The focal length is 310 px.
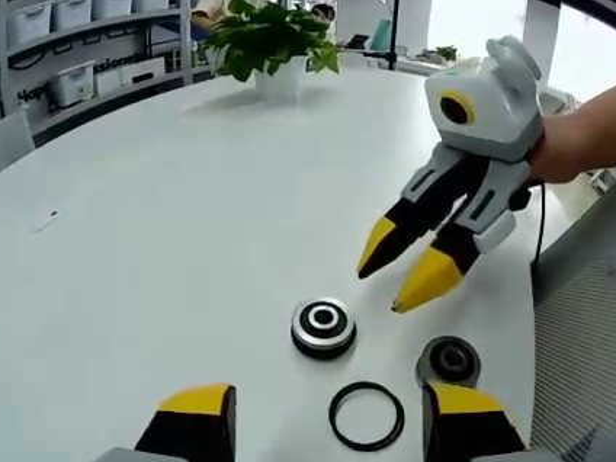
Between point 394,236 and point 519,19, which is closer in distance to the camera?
point 394,236

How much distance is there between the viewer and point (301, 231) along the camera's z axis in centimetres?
30.7

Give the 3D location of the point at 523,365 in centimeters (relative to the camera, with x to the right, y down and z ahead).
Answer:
(16.1, 10.1, 17.4)

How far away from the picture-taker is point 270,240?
0.966 ft

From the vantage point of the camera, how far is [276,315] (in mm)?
222

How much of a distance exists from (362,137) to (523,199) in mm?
401

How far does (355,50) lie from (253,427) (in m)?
2.148

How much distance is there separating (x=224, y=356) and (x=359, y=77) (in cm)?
133.3

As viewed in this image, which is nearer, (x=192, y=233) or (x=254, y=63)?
(x=192, y=233)

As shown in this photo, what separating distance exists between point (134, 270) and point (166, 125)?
504mm

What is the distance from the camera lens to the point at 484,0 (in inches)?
134.03

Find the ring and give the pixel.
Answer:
(366, 414)

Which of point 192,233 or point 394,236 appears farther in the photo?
point 192,233

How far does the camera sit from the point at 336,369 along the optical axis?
18.5 cm

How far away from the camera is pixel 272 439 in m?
0.147

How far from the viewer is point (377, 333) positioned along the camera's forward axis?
0.683 feet

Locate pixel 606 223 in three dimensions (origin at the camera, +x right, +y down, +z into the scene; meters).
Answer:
(0.283, -0.013, 0.191)

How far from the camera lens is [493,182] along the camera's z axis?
17.8cm
